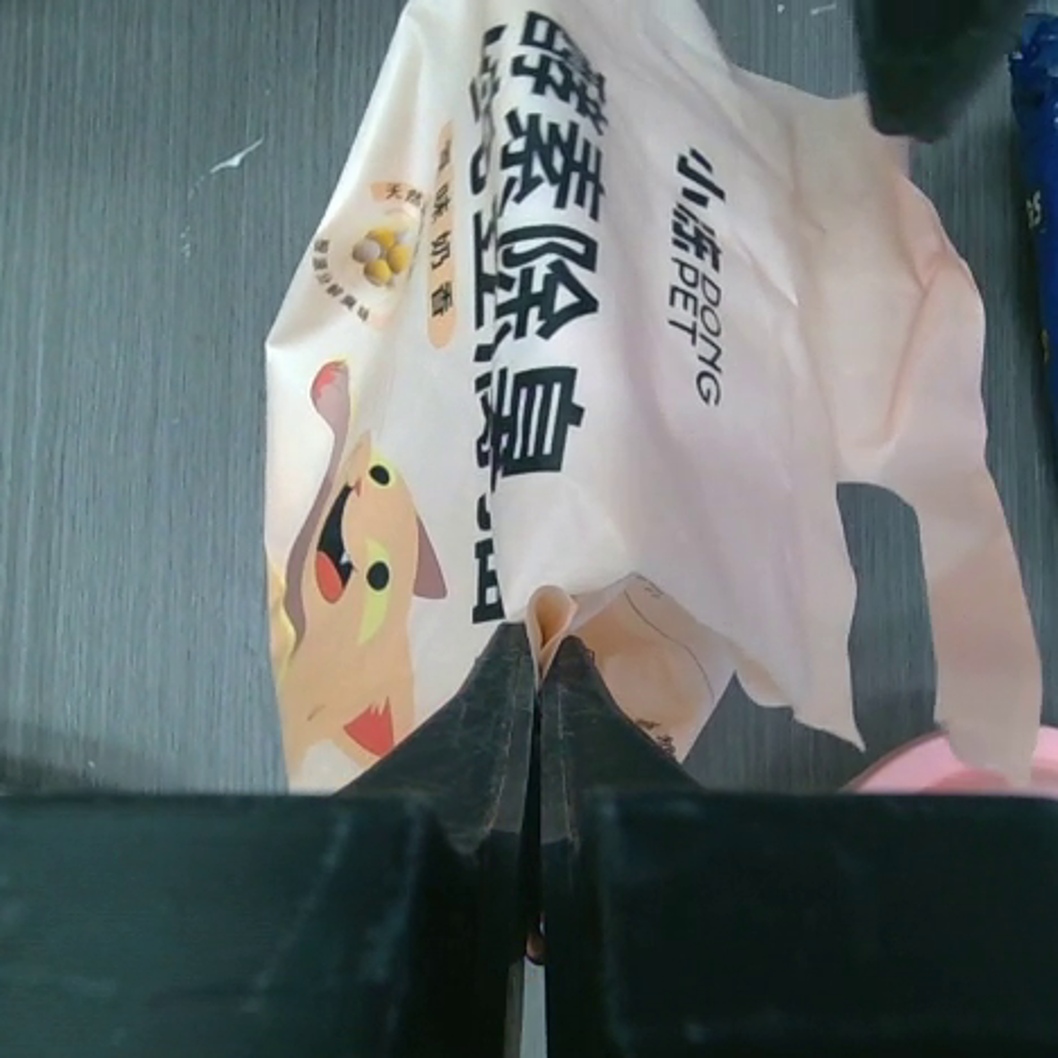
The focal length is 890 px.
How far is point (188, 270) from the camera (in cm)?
34.3
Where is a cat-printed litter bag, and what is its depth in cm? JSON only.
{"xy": [507, 337], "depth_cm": 14.9}
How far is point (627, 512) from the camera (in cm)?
13.5
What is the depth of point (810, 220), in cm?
20.5
